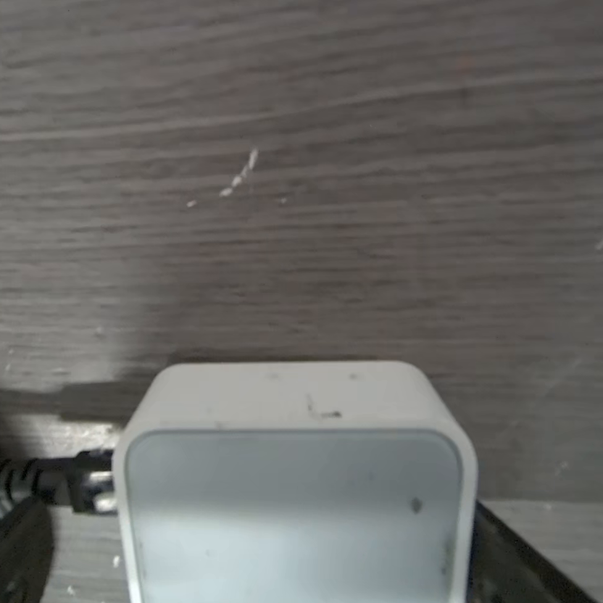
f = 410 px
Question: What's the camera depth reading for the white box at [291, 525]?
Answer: The depth of the white box at [291, 525] is 78 mm.

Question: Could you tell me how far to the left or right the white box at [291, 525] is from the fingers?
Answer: The TCP must translate sideways to align with the white box at [291, 525], by 8 mm to the right.

